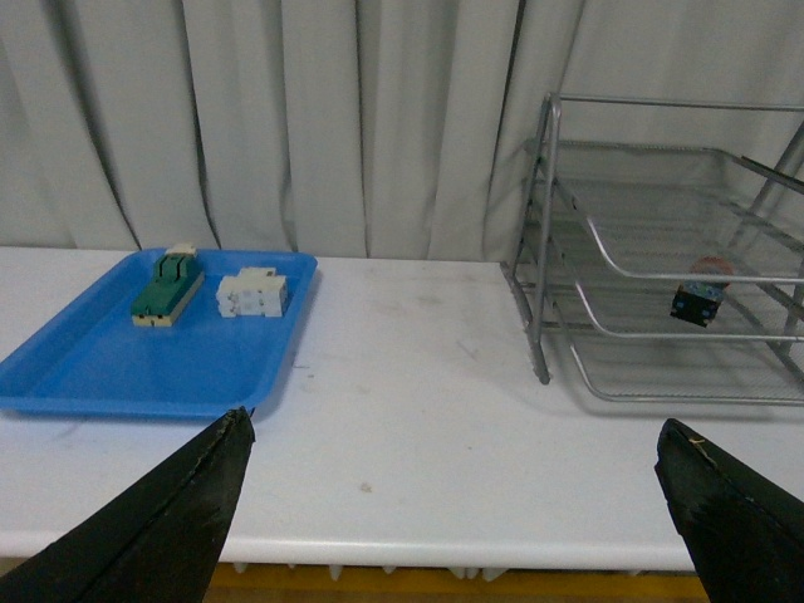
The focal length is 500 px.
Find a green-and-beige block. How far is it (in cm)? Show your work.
Pixel: (165, 290)
Edge pixels: (151, 278), (188, 303)
Apparent span = √((188 − 151)² + (303 − 278)²) = 45 px
Actual span ≈ 5.6 cm
Distance = focal length × actual span / apparent span = 500 × 5.6 / 45 = 62.2 cm
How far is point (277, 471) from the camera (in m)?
0.416
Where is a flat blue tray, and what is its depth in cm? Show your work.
Pixel: (113, 366)
Edge pixels: (37, 331), (295, 336)
Apparent span = √((295 − 37)² + (336 − 331)²) = 258 px
Actual span ≈ 27.3 cm
Distance = focal length × actual span / apparent span = 500 × 27.3 / 258 = 52.9 cm
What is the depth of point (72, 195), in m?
0.687
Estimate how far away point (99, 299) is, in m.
0.605
